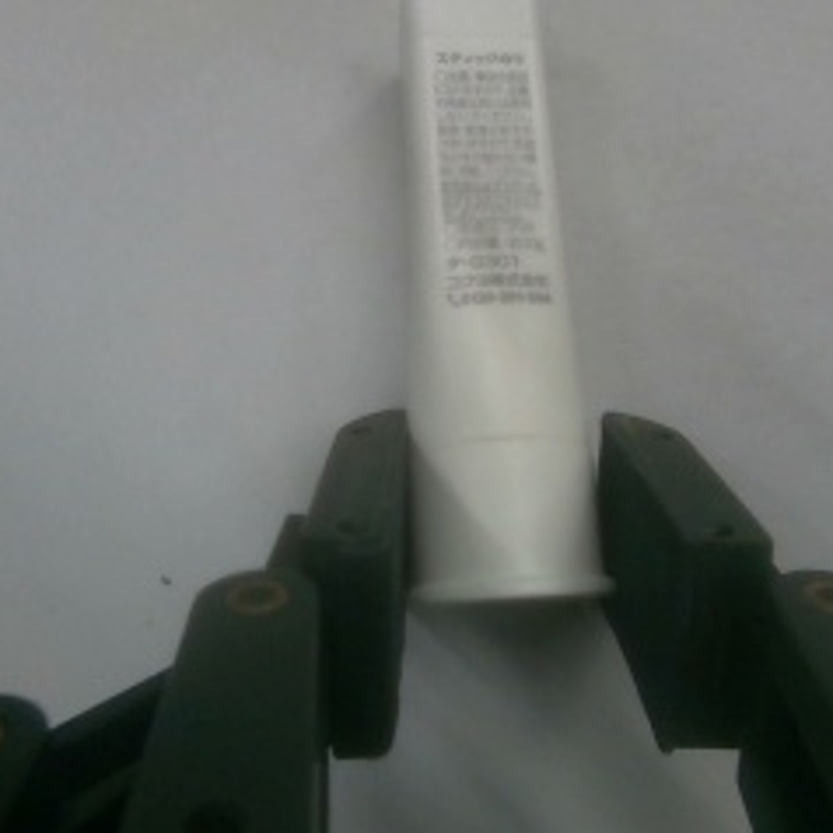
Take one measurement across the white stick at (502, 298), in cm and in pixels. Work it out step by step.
True size ≈ 1.8 cm
Endpoints: (415, 303), (566, 295)
Size in the image = √((566 − 415)² + (303 − 295)²) = 151 px
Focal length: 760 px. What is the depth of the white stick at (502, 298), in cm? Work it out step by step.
Distance = focal length × true size ÷ size in the image = 760 × 1.8 ÷ 151 = 9.1 cm
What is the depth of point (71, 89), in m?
0.127
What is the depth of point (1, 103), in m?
0.126
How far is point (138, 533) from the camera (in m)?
0.112
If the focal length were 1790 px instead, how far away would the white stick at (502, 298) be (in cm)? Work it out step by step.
Distance = focal length × true size ÷ size in the image = 1790 × 1.8 ÷ 151 = 21.3 cm
